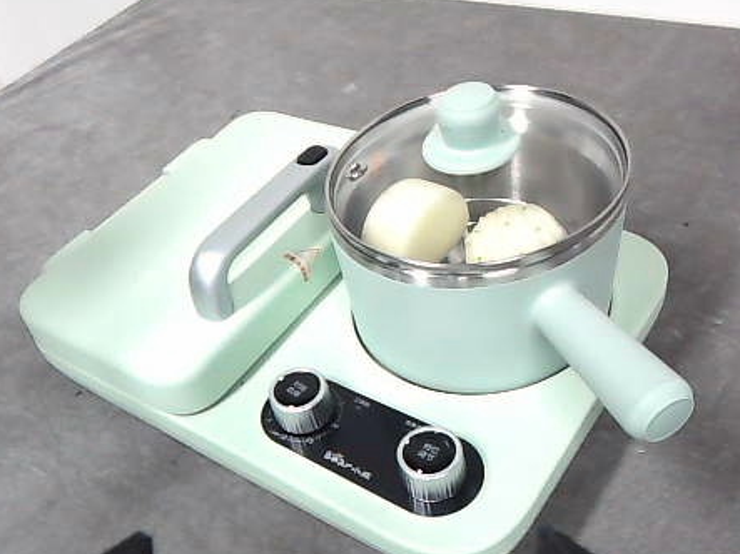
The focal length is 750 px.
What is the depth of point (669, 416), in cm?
31.5
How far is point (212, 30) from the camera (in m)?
0.917
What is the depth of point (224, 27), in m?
0.915
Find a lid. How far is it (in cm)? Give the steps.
Pixel: (481, 144)
Edge pixels: (328, 184), (627, 184)
Apparent span = 627 − 328 = 299 px
Real span ≈ 15.2 cm
Distance from the camera = focal length × real span ÷ apparent span = 750 × 15.2 ÷ 299 = 38.1 cm
